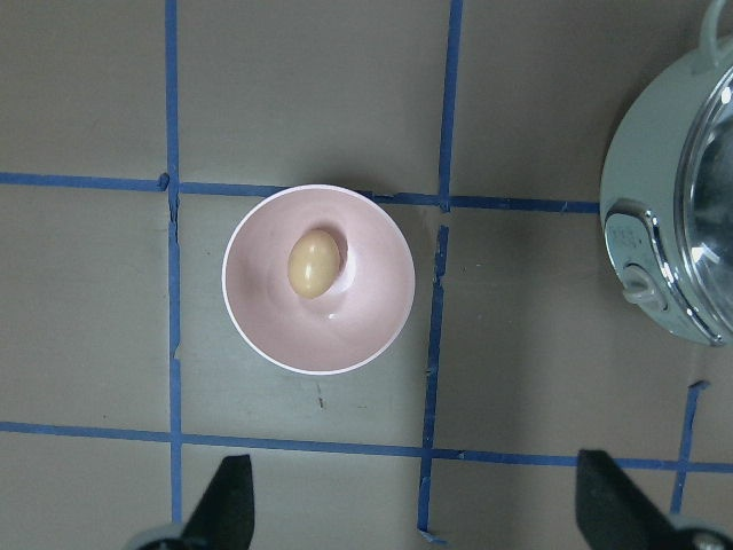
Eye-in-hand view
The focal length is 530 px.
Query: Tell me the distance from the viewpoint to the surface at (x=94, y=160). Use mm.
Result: 461
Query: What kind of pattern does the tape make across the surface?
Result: The blue tape forms a grid of roughly rectangular sections.
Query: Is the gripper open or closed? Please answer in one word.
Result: Open
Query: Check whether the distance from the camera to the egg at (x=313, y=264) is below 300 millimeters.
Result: no
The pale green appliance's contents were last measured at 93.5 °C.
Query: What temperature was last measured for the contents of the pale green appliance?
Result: 93.5 °C
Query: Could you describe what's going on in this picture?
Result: A pink bowl holding a single egg-shaped object sits on a grey surface marked with blue tape. On the right is a pale green appliance with a clear lid and a knob, partly out of view. Two dark gripper fingers show at the bottom edge.
